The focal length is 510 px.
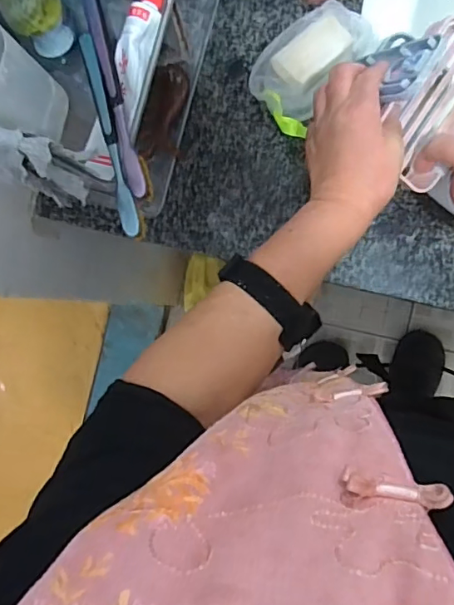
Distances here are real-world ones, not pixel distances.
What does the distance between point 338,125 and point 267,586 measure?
316 millimetres

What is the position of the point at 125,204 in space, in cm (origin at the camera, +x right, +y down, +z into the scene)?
(-7.7, -7.5, 39.7)

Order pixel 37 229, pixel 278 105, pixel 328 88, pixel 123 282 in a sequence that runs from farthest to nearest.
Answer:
pixel 123 282, pixel 37 229, pixel 278 105, pixel 328 88

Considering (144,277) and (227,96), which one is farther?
(144,277)

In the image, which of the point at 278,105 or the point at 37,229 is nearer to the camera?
the point at 278,105

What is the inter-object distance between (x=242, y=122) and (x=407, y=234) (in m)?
0.214

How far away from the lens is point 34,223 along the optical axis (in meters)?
0.587

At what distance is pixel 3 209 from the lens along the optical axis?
536mm

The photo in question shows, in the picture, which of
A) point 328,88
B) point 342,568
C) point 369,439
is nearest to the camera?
point 342,568

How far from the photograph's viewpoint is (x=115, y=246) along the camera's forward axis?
84.0cm

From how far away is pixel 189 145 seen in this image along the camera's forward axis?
1.820 ft

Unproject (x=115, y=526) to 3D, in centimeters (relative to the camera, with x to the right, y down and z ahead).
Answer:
(-4.0, 8.2, 19.4)

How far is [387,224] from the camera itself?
0.528 m

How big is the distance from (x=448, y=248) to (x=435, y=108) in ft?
0.485

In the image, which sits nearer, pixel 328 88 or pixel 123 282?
pixel 328 88

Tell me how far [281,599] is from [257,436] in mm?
95

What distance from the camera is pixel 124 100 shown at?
41.6 centimetres

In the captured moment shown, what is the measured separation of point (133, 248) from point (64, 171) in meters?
0.500

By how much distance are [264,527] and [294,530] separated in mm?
12

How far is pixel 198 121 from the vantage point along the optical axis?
1.818 ft

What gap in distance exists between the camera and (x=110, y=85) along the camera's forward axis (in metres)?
0.417

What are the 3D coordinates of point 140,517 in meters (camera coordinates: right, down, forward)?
(-0.032, 0.080, 0.199)

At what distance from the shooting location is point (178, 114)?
0.532 metres
